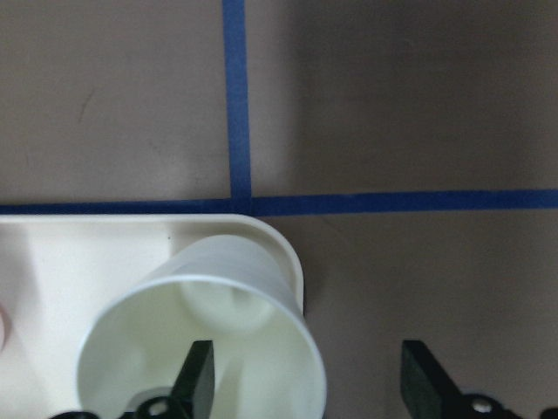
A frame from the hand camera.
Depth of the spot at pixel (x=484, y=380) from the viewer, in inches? Approx. 9 in.
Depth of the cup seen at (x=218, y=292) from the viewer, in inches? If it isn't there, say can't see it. Approx. 8 in.
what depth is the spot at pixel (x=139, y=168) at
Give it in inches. Approx. 8 in.
